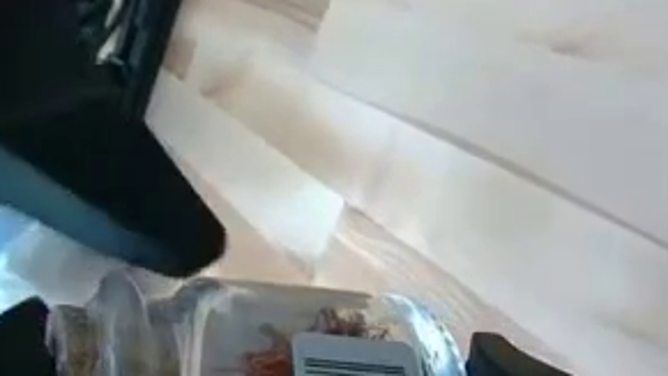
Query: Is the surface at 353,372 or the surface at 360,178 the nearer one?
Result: the surface at 353,372
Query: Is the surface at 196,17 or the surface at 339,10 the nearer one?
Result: the surface at 339,10
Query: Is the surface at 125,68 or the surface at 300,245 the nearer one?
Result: the surface at 300,245
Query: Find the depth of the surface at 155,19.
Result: 60 centimetres
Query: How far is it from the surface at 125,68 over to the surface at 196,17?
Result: 9 centimetres
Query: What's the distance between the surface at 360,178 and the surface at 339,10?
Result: 10 centimetres
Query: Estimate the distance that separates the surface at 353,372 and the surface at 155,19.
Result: 54 centimetres
